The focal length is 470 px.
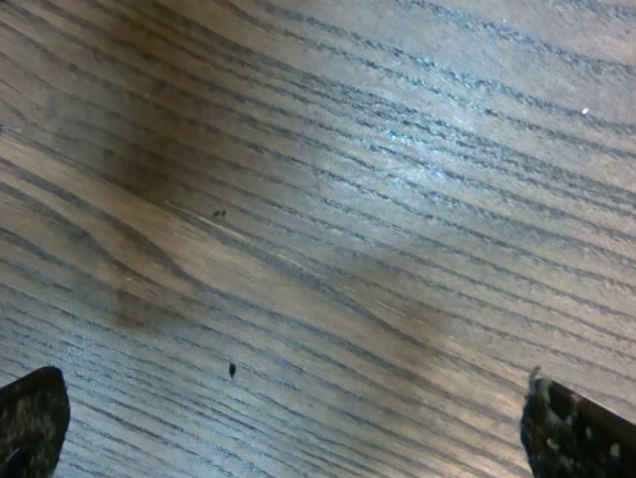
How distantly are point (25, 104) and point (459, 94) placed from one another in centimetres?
9.8

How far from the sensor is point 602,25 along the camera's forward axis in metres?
0.111

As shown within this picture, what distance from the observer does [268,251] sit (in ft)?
0.375

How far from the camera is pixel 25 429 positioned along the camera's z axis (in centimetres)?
7.9

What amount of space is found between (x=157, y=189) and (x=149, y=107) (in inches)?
0.73

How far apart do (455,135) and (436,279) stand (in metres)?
0.036

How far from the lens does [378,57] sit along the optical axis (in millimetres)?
106

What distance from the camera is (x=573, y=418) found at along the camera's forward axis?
8.1 centimetres

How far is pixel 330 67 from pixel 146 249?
0.198 feet

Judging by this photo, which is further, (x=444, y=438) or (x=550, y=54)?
(x=444, y=438)

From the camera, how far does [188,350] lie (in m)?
0.118

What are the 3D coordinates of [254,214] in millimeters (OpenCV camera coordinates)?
(-15, -6, 112)

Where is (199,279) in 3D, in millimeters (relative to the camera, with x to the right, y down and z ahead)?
(-29, 10, 114)

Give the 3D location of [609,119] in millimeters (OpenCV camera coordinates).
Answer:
(72, -30, 117)

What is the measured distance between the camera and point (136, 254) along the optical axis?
0.361ft

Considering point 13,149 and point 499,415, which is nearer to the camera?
point 13,149

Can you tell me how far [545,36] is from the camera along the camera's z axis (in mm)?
110

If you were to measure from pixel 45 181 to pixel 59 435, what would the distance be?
0.179 ft

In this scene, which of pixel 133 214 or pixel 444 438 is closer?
pixel 133 214

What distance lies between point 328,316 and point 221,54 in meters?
0.068

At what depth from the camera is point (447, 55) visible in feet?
0.355
